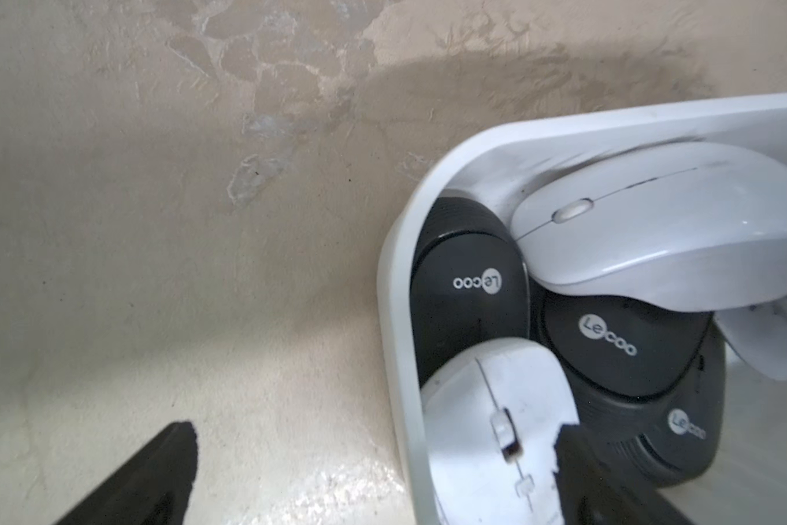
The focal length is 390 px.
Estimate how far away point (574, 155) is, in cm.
15.0
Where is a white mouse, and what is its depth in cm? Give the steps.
Pixel: (689, 226)
Opposite edges: (673, 143), (673, 310)
Size in the image = 310 - 143 = 167 px
True size: about 5.8 cm
Depth = focal length * true size / size in the image = 390 * 5.8 / 167 = 13.5 cm
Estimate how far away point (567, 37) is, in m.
0.199
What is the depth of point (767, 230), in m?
0.131
